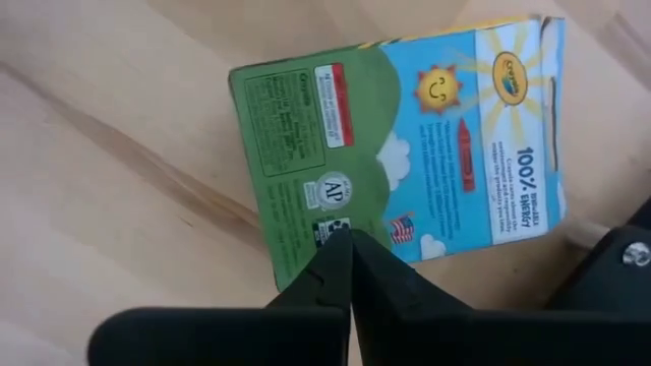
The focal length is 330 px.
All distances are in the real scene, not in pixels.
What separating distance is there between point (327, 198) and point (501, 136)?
5.8 cm

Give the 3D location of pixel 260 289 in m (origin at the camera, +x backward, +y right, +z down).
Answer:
(-0.139, -0.026, 0.044)

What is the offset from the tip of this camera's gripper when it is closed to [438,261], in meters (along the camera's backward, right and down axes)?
(-0.031, 0.039, 0.014)

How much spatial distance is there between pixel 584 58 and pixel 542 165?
0.058 m

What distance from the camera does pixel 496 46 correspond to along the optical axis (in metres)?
0.097

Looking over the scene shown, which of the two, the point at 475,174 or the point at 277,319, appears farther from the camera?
the point at 475,174

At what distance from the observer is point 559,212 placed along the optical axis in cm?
11.1

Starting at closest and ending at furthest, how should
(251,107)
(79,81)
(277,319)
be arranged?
(277,319), (251,107), (79,81)

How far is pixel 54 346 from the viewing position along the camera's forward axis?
0.453 ft

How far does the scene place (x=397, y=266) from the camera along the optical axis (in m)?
0.077

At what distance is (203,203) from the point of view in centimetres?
13.0

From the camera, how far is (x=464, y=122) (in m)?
0.101

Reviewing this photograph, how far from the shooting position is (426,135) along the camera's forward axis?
3.97 inches

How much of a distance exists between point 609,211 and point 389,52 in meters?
0.126

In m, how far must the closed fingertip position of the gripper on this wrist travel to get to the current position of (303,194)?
0.024

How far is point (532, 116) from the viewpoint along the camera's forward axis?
103mm

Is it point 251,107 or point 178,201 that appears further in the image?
point 178,201

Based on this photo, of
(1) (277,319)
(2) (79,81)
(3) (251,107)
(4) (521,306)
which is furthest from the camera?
(4) (521,306)

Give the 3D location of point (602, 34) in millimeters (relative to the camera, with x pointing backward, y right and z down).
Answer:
(-127, 109, -59)

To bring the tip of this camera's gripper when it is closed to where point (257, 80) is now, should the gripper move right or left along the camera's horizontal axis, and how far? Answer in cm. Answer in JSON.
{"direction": "left", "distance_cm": 2.9}

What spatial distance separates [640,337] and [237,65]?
0.124 meters

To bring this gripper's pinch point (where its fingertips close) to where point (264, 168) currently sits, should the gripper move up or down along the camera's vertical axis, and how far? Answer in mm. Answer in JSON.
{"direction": "up", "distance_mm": 24}

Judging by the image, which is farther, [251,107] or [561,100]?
[561,100]

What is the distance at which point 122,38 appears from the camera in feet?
0.383

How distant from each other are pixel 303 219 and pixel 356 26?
73 millimetres

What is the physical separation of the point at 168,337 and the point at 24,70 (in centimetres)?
13.5

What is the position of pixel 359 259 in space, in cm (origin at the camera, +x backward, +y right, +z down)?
(-8.3, 0.9, 1.9)
